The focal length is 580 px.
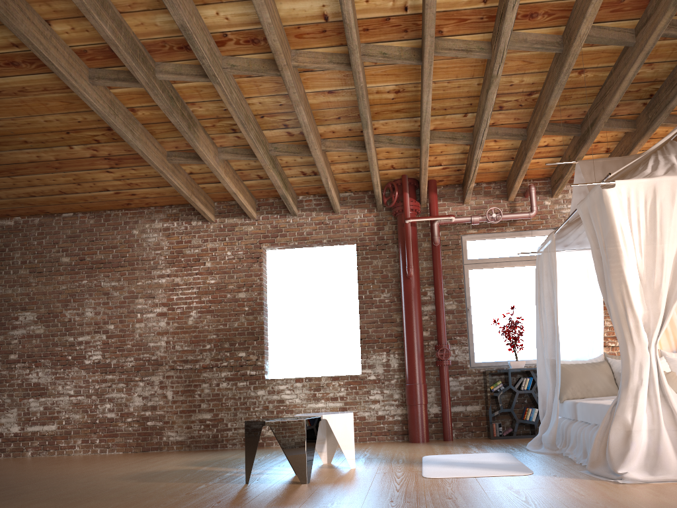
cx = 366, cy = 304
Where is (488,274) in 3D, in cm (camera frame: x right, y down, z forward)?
(162, -41, 782)

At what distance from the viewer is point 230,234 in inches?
318

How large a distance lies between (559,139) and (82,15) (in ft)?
16.3

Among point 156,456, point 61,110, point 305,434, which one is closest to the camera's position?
point 305,434

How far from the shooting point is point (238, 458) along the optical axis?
21.3 feet

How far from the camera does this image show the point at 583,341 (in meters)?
6.22

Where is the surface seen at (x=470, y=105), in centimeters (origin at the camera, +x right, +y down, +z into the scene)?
(103, -201, 591)

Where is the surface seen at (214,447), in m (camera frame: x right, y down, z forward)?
(-2.01, 1.88, 7.69)

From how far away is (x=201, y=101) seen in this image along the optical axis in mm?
5610

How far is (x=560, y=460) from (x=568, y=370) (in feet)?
3.97

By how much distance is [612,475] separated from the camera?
3948 mm

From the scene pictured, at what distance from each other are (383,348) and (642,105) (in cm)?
408

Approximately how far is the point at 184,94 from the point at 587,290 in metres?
4.57

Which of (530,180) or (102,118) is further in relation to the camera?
(530,180)

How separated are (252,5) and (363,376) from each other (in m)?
4.66

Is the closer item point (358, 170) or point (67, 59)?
point (67, 59)

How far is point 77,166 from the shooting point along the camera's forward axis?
6.86 metres

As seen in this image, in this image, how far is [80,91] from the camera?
193 inches

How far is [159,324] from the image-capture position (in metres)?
7.98

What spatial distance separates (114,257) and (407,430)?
4.71 meters

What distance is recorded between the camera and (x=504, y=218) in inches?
292

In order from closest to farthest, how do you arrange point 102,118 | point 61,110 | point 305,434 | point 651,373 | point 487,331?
1. point 651,373
2. point 305,434
3. point 102,118
4. point 61,110
5. point 487,331

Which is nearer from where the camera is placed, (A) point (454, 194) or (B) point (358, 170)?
(B) point (358, 170)
